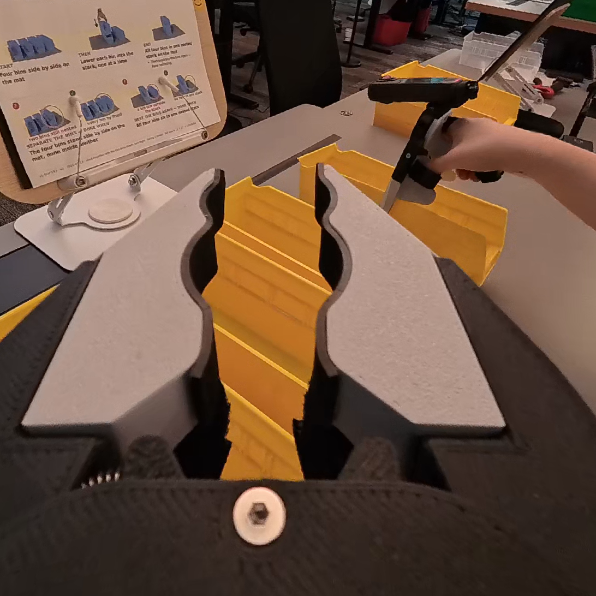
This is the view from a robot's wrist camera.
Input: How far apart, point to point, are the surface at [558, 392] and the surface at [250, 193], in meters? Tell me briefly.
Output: The vector from the surface at [558, 392] to the surface at [250, 193] has a length of 0.500m.
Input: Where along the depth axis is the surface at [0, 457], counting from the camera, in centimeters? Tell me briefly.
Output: Relative to the camera, the surface at [0, 457] sits at a depth of 6.3cm.
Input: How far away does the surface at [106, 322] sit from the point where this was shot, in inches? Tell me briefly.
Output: Relative to the camera, the surface at [106, 322] sits at a depth of 3.1in.
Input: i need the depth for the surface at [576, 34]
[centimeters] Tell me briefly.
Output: The surface at [576, 34] has a depth from the camera of 169.2cm.
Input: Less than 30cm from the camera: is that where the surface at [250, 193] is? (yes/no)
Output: no
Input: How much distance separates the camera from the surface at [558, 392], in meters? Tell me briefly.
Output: The surface at [558, 392] has a depth from the camera of 0.074m.
